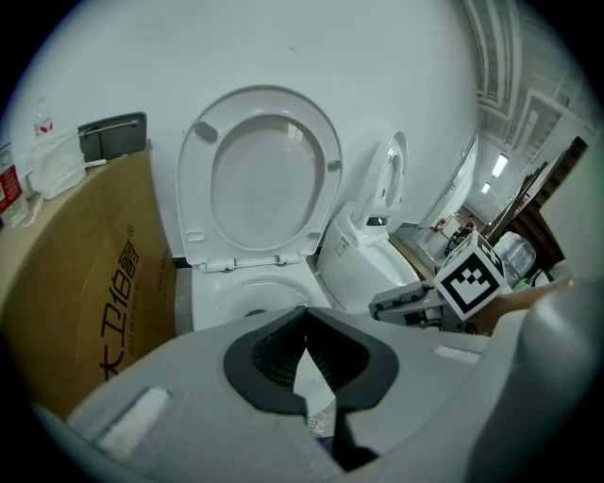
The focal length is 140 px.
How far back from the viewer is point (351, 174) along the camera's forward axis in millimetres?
726

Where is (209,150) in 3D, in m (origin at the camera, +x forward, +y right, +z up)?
(0.181, -0.151, 0.141)

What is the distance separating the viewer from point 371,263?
632 millimetres

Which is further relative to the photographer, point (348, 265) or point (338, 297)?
point (338, 297)

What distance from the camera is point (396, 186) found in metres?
0.749

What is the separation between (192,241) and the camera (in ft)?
0.819

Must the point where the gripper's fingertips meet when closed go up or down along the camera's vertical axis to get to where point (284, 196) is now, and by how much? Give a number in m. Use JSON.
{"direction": "up", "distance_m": 0.149}

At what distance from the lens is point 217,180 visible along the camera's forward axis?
0.738 feet

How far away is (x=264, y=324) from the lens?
3.03 inches

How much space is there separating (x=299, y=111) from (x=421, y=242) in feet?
7.757

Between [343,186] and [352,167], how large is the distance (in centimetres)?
11.5

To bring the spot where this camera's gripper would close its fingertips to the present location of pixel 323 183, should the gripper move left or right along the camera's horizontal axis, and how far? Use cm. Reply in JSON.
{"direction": "right", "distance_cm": 3.8}

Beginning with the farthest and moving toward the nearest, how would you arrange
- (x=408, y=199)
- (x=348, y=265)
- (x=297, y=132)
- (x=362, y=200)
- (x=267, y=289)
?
(x=408, y=199), (x=348, y=265), (x=362, y=200), (x=267, y=289), (x=297, y=132)

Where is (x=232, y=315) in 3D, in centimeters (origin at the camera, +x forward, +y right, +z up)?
(37.4, -21.5, -23.3)

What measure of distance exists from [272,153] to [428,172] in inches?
68.69

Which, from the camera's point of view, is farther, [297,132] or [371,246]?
[371,246]

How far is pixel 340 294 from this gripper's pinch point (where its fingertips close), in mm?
820

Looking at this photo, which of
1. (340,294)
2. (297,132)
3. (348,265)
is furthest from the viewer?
(340,294)

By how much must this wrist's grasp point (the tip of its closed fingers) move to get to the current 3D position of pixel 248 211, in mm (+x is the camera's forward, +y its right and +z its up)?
(186, -128, 112)

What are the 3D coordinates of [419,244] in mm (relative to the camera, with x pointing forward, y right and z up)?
(1670, 1615, -86)

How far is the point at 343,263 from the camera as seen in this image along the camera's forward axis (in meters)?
0.760

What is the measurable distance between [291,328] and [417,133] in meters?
1.330

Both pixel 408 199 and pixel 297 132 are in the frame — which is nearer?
pixel 297 132

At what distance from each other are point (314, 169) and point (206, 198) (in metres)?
0.233

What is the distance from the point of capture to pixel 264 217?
12.71 inches

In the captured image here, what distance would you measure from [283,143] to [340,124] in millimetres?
461

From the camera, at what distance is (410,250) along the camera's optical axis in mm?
1444
